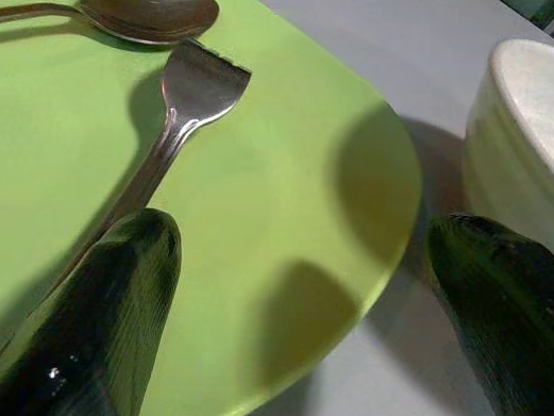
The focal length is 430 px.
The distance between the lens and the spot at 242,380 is 9.3 cm.
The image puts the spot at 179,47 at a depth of 13.0 cm.
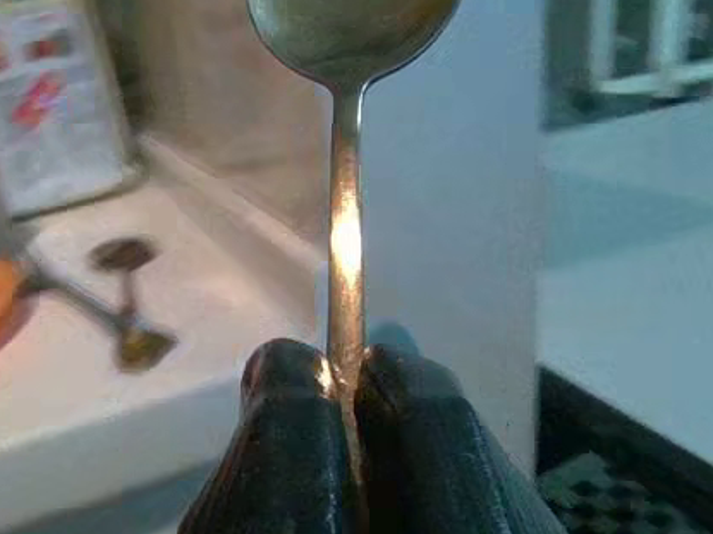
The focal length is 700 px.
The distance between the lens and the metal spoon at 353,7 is 12.2 cm.
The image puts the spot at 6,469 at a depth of 23.6 cm.
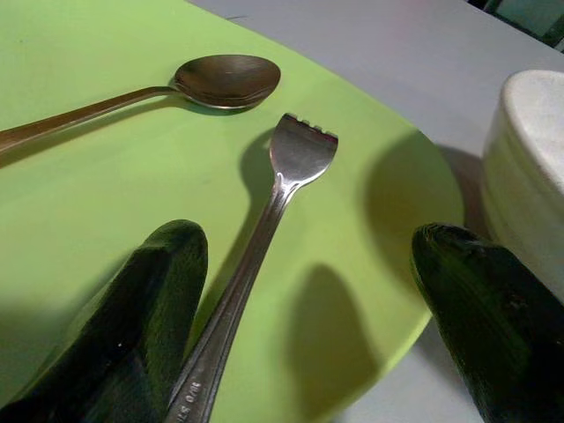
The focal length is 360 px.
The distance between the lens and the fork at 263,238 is 11.5 cm.
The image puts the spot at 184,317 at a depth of 8.3 cm.
